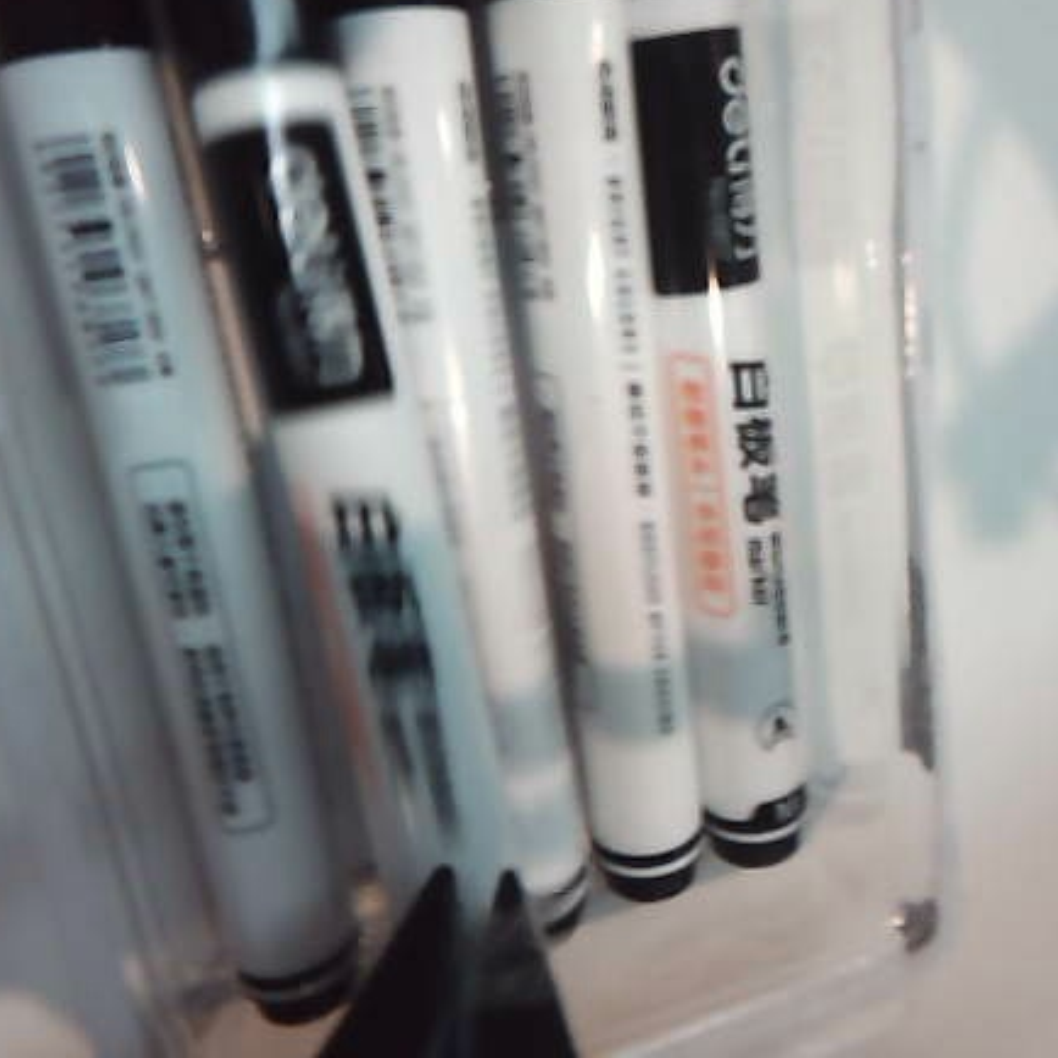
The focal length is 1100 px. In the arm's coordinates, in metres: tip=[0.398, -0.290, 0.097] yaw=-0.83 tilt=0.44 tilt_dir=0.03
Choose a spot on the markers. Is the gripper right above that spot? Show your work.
Markers: at (632, 449)
Going straight down, the gripper lands at: (383, 694)
Offset right in the image ~ 0.027 m
Offset up in the image ~ 0.035 m
Image right, in the arm's axes = (cos(yaw), sin(yaw)) = (cos(-0.83), sin(-0.83)) = (0.675, -0.738)
Image up, in the arm's axes = (-sin(yaw), cos(yaw)) = (0.738, 0.675)
Move = offset right * image right + offset up * image up = 0.027 * (0.675, -0.738) + 0.035 * (0.738, 0.675) = (0.044, 0.004) m
Target = tip + move = (0.398, -0.290) + (0.044, 0.004) = (0.442, -0.286) m
Length of the move = sqrt(0.044**2 + 0.004**2) = 0.044 m
Lined up (within 0.02 m)? 0.044 >= 0.02, so no
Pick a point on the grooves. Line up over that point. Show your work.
Grooves: at (871, 376)
Going straight down, the gripper lands at: (383, 694)
Offset right in the image ~ 0.068 m
Offset up in the image ~ 0.042 m
Image right, in the arm's axes = (cos(yaw), sin(yaw)) = (cos(-0.83), sin(-0.83)) = (0.675, -0.738)
Image up, in the arm's axes = (-sin(yaw), cos(yaw)) = (0.738, 0.675)
Move = offset right * image right + offset up * image up = 0.068 * (0.675, -0.738) + 0.042 * (0.738, 0.675) = (0.077, -0.022) m
Target = tip + move = (0.398, -0.290) + (0.077, -0.022) = (0.475, -0.312) m
Length of the move = sqrt(0.077**2 + (-0.022)**2) = 0.080 m
Lined up before the move (within 0.02 m)? 0.080 >= 0.02, so no
